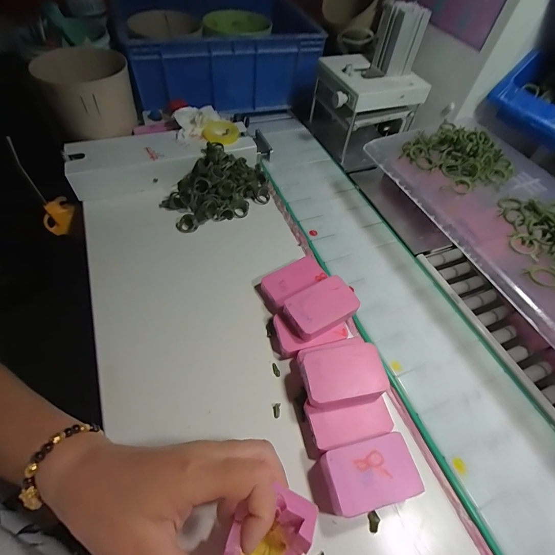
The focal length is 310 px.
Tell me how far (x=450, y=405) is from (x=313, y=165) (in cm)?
38.2

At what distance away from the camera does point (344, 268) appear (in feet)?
1.27

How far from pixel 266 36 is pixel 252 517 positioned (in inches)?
24.17

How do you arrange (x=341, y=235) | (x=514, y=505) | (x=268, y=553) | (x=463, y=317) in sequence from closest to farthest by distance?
(x=268, y=553)
(x=514, y=505)
(x=463, y=317)
(x=341, y=235)

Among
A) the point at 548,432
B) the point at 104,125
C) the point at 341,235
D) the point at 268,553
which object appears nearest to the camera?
the point at 268,553

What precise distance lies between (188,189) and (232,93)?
284mm

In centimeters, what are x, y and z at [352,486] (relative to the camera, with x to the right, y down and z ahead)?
(5.7, 15.8, 23.9)

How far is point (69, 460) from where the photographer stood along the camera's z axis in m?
0.20

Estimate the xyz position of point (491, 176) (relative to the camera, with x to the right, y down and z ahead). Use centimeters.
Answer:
(24.3, -11.4, 35.6)

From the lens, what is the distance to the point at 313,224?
16.79 inches

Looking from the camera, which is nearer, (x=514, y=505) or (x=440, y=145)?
(x=514, y=505)

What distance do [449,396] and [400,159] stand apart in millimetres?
266

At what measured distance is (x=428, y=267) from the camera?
0.41 metres

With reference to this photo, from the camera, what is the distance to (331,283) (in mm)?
335

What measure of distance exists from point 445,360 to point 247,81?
21.32 inches

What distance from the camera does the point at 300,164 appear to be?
508mm

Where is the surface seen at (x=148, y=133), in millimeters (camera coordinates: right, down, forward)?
(-186, -209, 456)

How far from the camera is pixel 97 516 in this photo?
0.606ft

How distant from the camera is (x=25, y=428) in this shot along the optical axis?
0.23 metres

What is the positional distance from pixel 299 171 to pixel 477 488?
43.4 centimetres

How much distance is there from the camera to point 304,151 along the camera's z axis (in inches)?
20.73

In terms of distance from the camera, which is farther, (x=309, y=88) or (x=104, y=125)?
(x=309, y=88)

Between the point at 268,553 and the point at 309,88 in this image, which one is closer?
the point at 268,553
